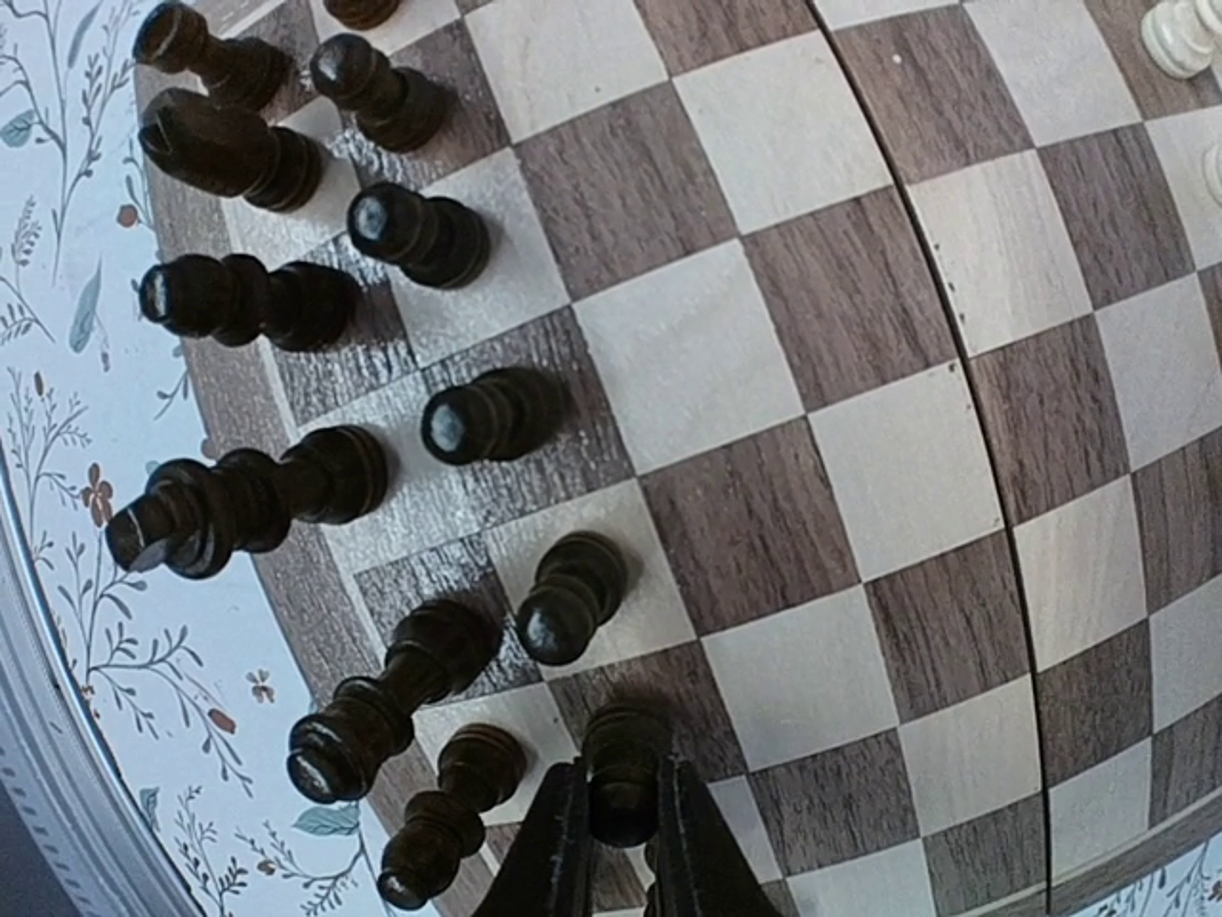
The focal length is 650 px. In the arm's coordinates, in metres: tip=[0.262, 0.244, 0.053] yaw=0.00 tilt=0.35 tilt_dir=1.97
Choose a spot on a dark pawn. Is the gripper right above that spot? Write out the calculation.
Dark pawn: at (482, 765)
Going straight down, the gripper lands at: (636, 728)
Error right in the image ≈ -0.028 m
Error up in the image ≈ -0.007 m
Image right, in the arm's axes = (cos(yaw), sin(yaw)) = (cos(0.00), sin(0.00)) = (1.000, 0.000)
Image up, in the arm's axes = (-sin(yaw), cos(yaw)) = (0.000, 1.000)
Move = error right × image right + error up × image up = -0.028 × (1.000, 0.000) + (-0.007) × (0.000, 1.000) = (-0.028, -0.007) m
Goal = tip + move = (0.262, 0.244) + (-0.028, -0.007) = (0.234, 0.237) m
Distance to move = √((-0.028)² + (-0.007)²) = 0.029 m
Lined up (within 0.02 m)? 0.029 ≥ 0.02, so no
